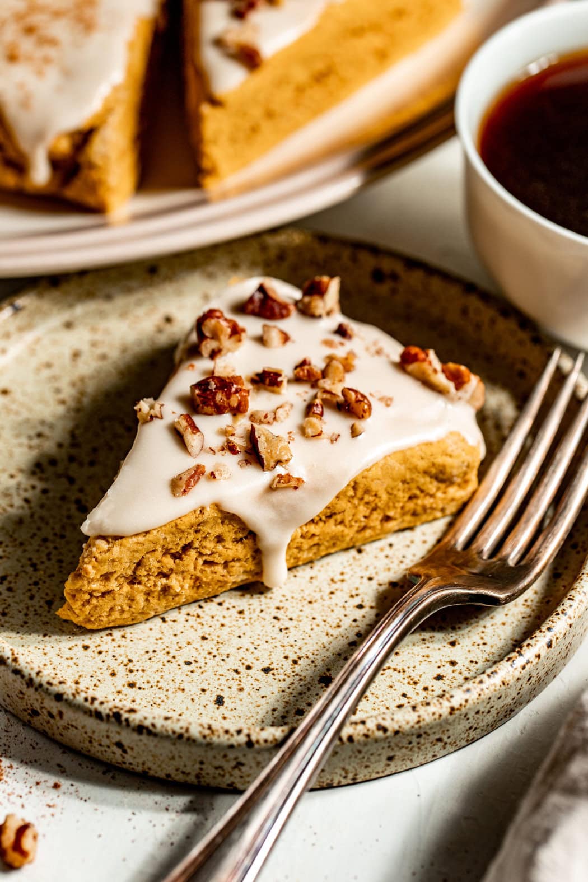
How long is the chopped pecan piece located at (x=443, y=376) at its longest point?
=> 0.8in
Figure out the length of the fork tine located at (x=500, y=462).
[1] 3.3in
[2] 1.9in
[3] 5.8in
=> 2
